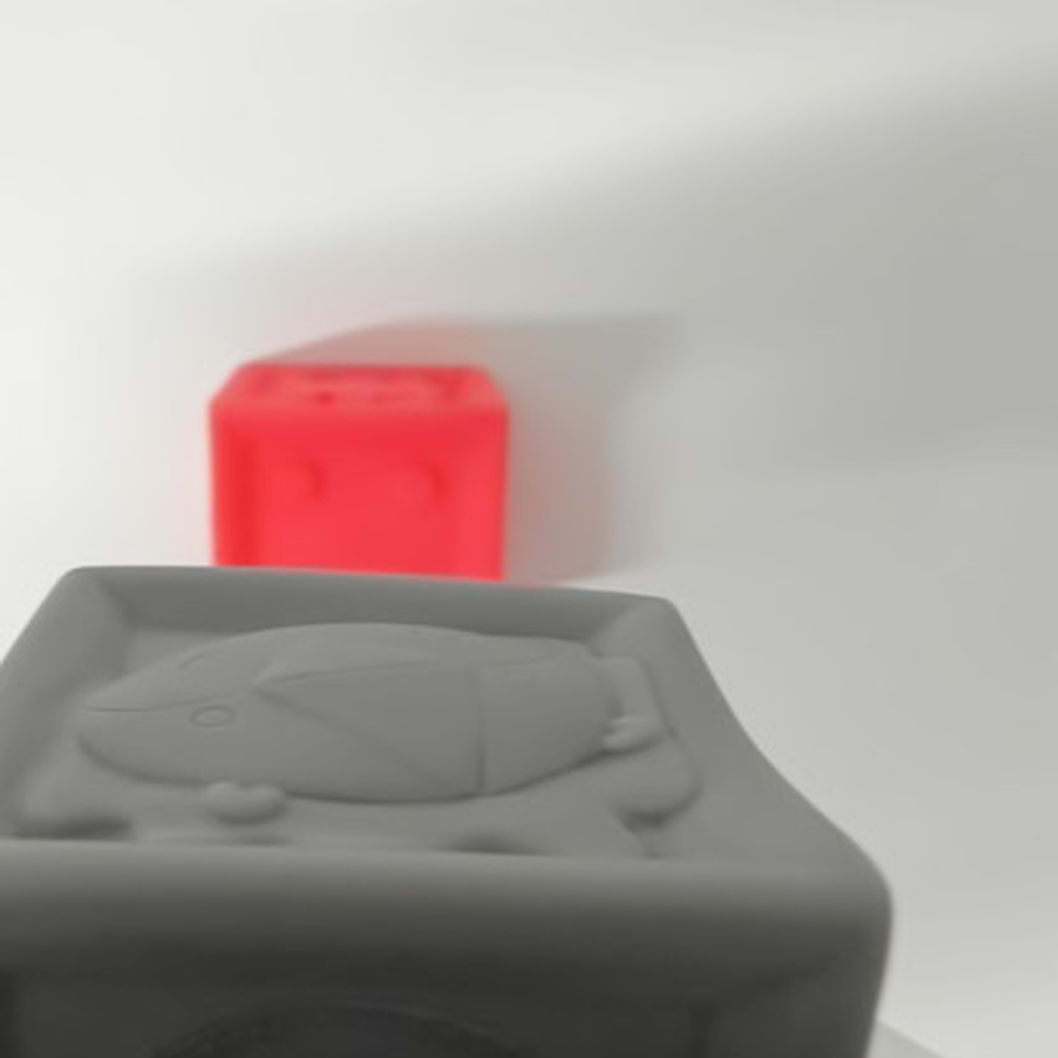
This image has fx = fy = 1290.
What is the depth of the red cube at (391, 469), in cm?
23.1
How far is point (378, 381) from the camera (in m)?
0.259
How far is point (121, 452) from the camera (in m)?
0.281
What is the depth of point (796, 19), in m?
0.256
